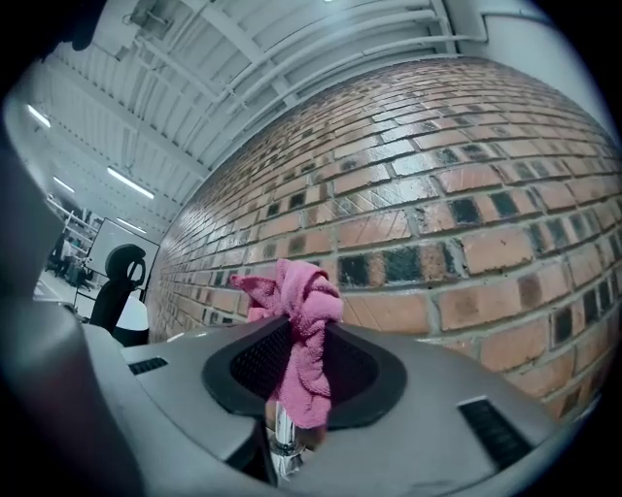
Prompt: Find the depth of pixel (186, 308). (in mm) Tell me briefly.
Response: 480 millimetres.

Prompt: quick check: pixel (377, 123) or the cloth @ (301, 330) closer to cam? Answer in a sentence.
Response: The cloth @ (301, 330) is closer.

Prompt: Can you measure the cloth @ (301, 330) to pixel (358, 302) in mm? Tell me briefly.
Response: Approximately 116 millimetres.

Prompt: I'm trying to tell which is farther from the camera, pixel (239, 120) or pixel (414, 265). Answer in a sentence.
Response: Pixel (239, 120) is more distant.

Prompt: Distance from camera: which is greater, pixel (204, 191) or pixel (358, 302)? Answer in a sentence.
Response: That's pixel (204, 191).

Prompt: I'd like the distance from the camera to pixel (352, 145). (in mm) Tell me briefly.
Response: 323 millimetres, roughly.

